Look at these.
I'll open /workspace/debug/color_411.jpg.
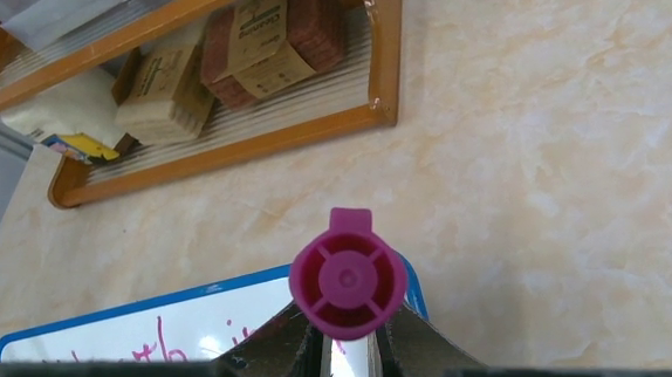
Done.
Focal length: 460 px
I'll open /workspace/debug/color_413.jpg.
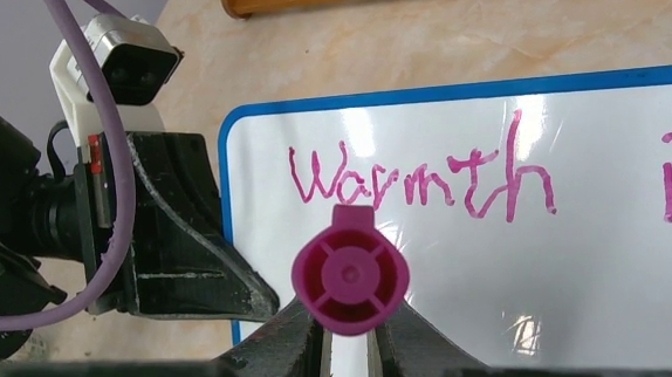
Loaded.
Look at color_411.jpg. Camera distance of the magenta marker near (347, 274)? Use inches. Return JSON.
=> {"value_in": 2.9}
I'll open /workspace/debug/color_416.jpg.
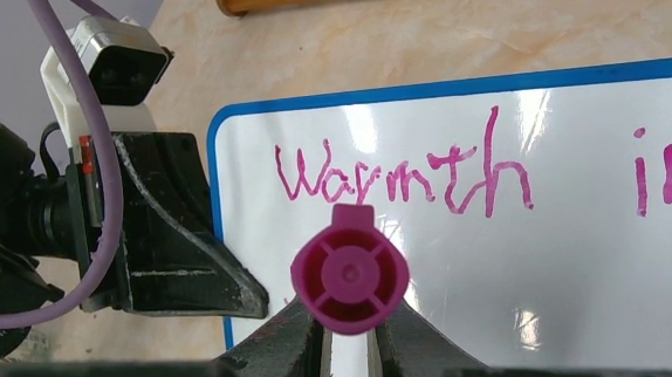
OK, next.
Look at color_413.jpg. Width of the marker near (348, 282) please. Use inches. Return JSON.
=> {"value_in": 0.7}
